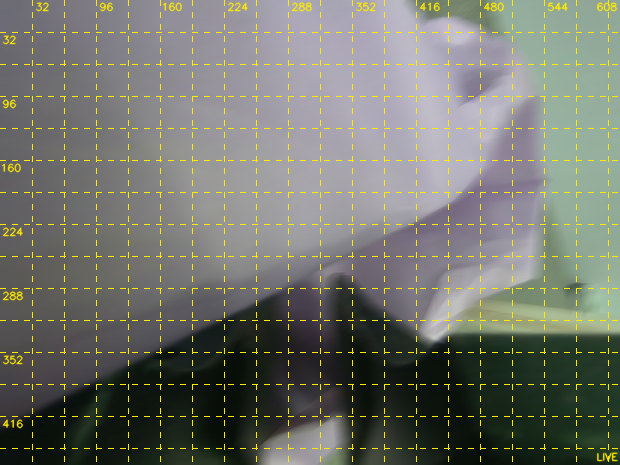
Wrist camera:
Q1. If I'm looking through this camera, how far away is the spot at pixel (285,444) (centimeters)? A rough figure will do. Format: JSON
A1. {"value_cm": 14}

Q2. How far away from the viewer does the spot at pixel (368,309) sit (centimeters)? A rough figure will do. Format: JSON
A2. {"value_cm": 10}

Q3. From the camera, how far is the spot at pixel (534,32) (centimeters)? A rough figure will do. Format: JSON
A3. {"value_cm": 39}

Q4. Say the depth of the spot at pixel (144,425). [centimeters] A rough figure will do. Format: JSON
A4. {"value_cm": 4}

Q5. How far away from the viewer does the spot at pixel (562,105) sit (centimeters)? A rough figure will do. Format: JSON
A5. {"value_cm": 41}

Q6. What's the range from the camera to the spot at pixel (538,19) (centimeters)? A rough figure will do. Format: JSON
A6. {"value_cm": 38}

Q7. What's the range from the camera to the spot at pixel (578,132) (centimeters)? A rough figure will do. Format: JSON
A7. {"value_cm": 42}

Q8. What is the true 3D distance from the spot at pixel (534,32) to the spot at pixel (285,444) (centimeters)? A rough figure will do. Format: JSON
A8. {"value_cm": 45}

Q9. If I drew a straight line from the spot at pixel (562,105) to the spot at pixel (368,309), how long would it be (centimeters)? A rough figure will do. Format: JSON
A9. {"value_cm": 44}

